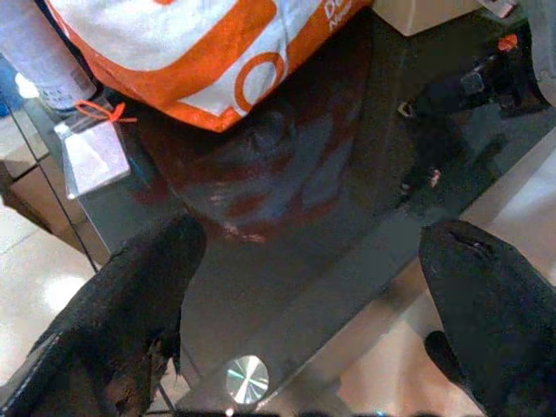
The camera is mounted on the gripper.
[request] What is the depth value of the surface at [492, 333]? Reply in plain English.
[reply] Roughly 7.1 cm.
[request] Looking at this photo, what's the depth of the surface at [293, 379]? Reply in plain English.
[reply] Around 23.0 cm.
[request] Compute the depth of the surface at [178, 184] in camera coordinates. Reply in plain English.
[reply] About 31.6 cm.
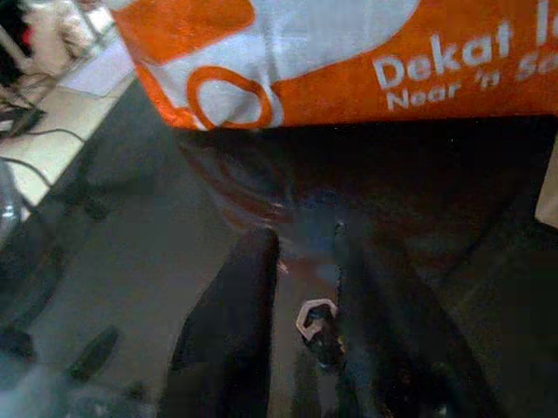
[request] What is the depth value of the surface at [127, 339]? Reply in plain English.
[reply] Roughly 17.2 cm.
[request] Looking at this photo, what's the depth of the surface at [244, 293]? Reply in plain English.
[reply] Around 6.8 cm.
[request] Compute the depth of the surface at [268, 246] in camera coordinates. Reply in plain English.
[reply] About 8.3 cm.
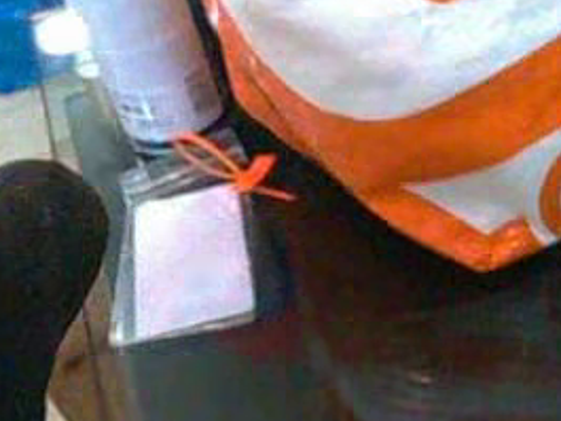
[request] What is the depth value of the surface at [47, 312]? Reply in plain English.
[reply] Roughly 8.8 cm.
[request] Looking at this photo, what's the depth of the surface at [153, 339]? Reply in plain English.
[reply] Around 35.1 cm.
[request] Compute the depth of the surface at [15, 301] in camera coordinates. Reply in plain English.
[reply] About 8.1 cm.
